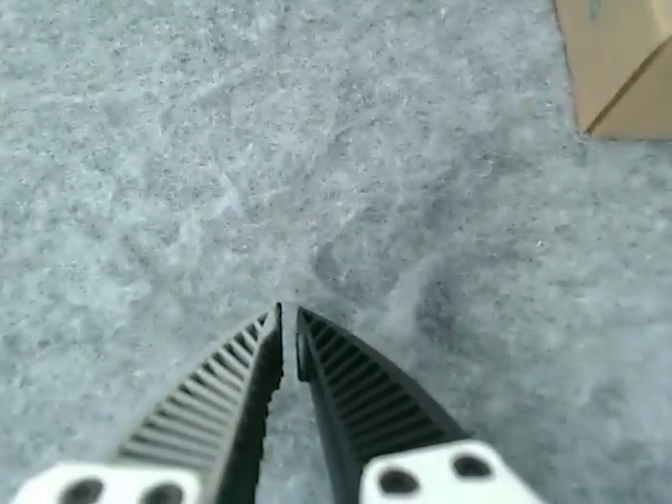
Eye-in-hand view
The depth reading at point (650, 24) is 0.128 metres.
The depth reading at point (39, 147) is 0.180 metres.
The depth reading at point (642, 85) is 0.142 metres.
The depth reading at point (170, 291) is 0.158 metres.
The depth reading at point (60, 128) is 0.183 metres.
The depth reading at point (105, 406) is 0.146 metres.
